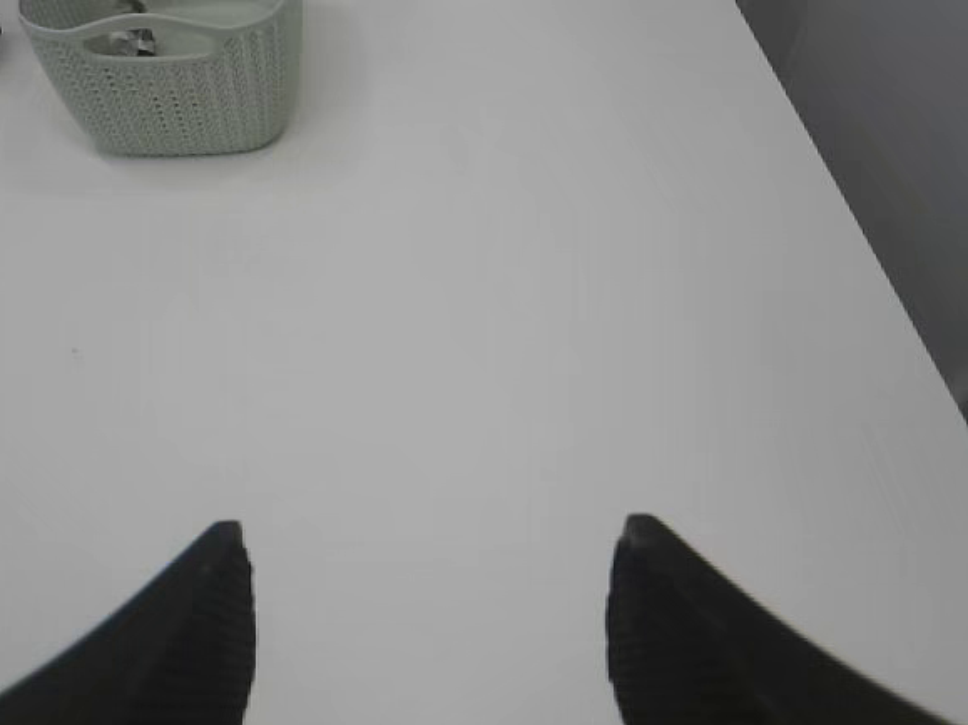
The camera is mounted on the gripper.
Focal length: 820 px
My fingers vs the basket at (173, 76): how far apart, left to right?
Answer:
Centering the tool tip on the basket at (173, 76) calls for a sideways translation of 133 mm left.
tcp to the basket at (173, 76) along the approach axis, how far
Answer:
The basket at (173, 76) lies ahead of the gripper tips, along the gripper axis, by 386 mm.
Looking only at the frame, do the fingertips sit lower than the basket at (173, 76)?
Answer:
Yes.
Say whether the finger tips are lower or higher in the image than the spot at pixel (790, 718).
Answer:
In the image, the finger tips appear higher than the spot at pixel (790, 718).
